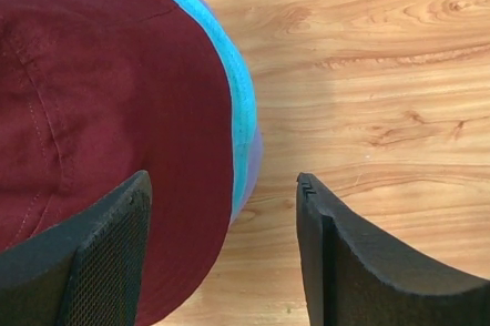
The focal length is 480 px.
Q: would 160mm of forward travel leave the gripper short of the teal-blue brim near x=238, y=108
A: no
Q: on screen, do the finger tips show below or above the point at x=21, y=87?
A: below
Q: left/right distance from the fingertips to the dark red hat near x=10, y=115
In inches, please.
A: 3.8in left
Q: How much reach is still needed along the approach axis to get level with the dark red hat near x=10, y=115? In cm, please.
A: roughly 5.4cm
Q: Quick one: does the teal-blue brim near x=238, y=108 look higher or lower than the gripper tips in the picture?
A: higher
